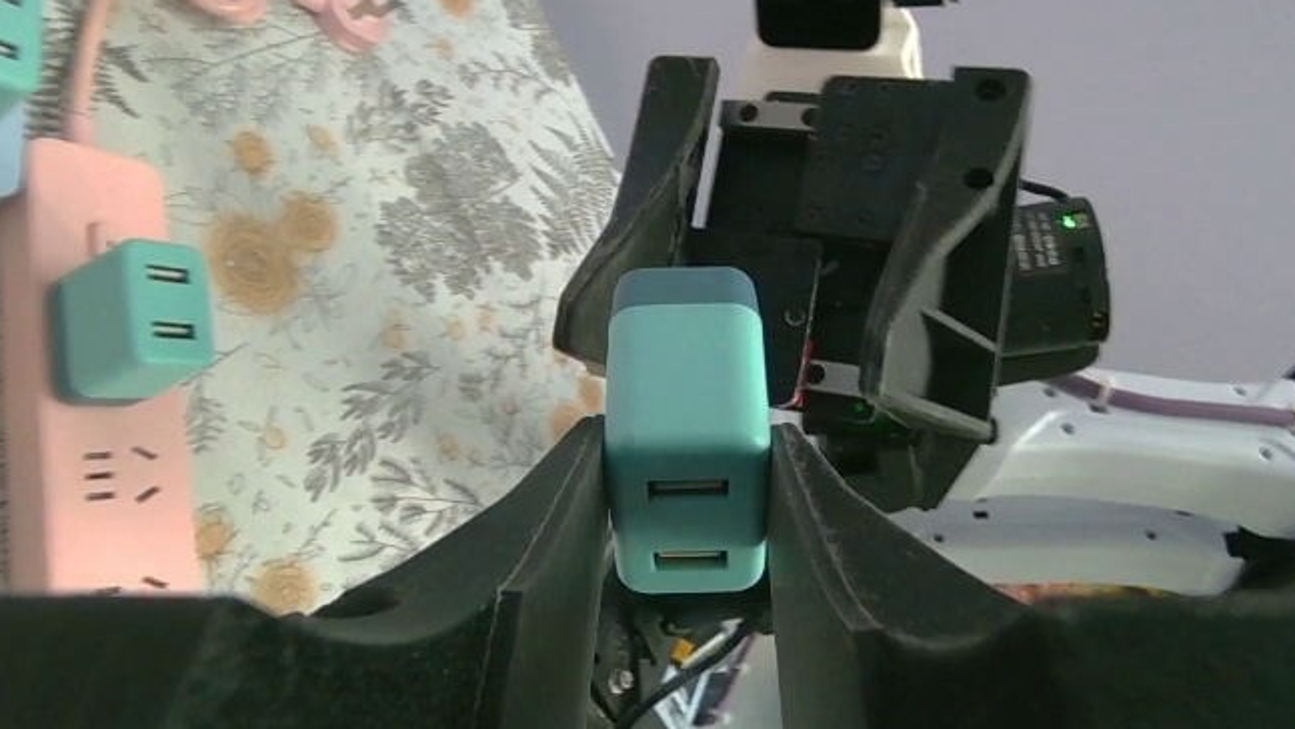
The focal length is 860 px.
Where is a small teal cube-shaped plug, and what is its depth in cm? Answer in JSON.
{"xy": [129, 305], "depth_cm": 24.6}
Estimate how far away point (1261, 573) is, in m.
0.421
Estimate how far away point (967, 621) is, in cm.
6.9
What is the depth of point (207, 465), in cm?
32.7
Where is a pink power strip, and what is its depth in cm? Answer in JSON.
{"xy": [101, 457], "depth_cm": 26.8}
